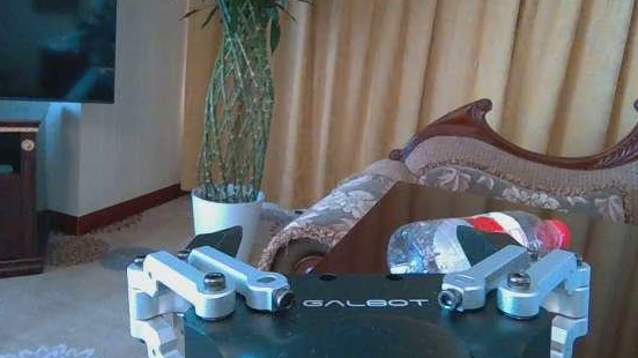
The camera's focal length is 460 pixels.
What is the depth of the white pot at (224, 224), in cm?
202.5
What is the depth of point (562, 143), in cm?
221.2
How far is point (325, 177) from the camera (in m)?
2.57
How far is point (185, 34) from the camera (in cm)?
278.6
